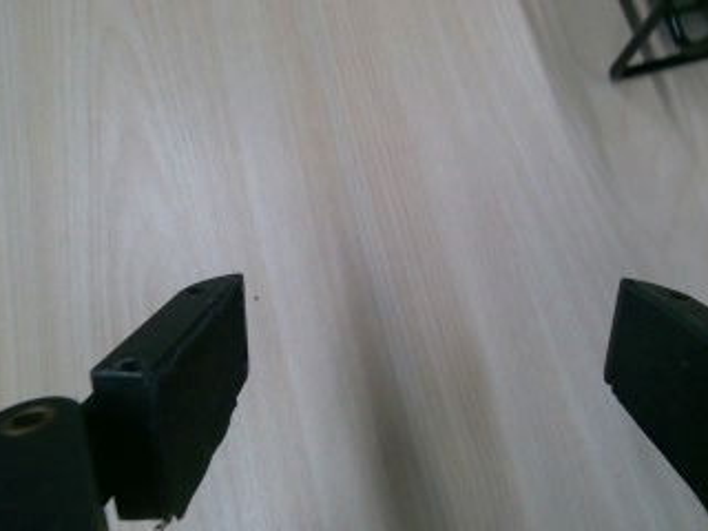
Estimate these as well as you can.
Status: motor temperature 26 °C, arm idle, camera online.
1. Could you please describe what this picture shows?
The picture shows a robot gripper's jaws above a pale wood-grain surface, with part of a wire frame in the upper right corner.
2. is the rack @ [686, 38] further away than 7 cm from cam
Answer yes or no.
Yes.
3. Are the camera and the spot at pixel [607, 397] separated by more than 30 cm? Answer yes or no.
No.
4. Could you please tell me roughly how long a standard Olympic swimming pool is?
A standard Olympic swimming pool is 50 metres long.
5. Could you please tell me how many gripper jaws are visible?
There are two gripper jaws visible.
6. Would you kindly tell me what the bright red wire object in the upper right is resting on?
The wire object is actually black rather than red, and it is resting on the wood-grain surface.
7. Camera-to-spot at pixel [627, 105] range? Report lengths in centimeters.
I'd estimate 16.3 cm.
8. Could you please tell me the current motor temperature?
26 °C
